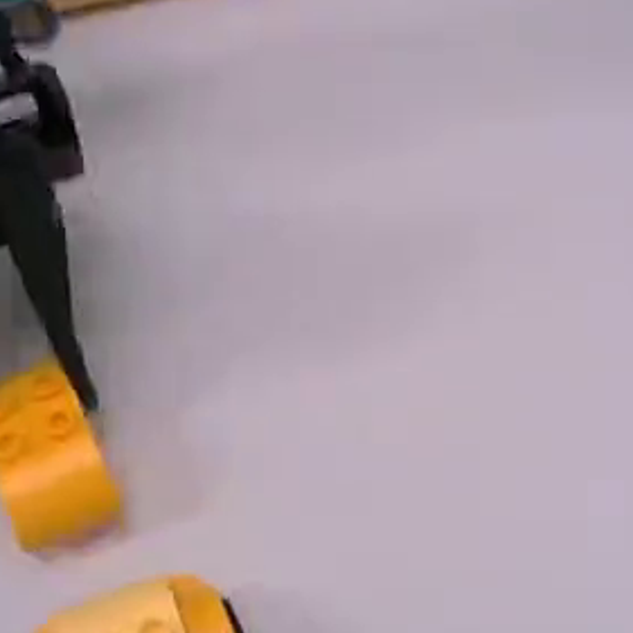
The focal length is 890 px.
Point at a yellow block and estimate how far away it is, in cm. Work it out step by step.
Position in the image: (57, 489)
Opposite edges: (10, 380), (77, 537)
Size in pixels = sqrt((77 - 10)^2 + (537 - 380)^2) = 171 px
Physical size: about 5.5 cm
Depth = focal length * physical size / size in pixels = 890 * 5.5 / 171 = 28.6 cm
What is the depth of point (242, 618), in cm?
26.3
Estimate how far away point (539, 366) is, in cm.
32.1
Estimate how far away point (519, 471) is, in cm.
29.4
